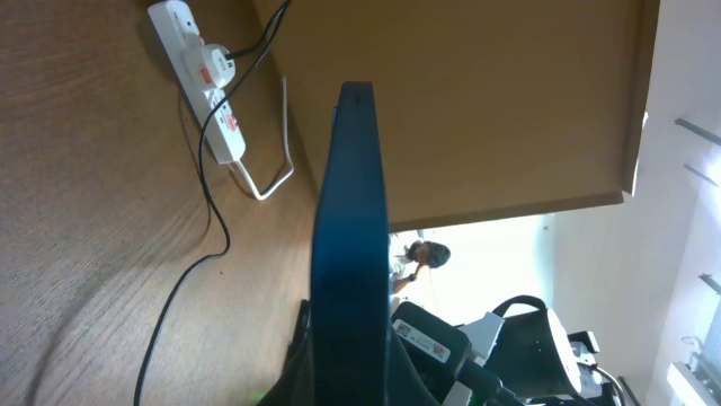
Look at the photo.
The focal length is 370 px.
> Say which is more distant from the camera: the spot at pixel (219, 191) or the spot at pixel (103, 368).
The spot at pixel (219, 191)
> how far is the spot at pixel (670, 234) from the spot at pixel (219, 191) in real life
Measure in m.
3.24 meters
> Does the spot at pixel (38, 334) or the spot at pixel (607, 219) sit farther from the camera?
The spot at pixel (607, 219)
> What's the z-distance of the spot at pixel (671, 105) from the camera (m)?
2.29 meters
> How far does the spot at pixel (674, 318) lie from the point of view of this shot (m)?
2.91 meters
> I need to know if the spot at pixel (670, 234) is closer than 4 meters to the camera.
Yep
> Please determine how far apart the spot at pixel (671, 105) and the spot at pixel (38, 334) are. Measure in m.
3.08 meters
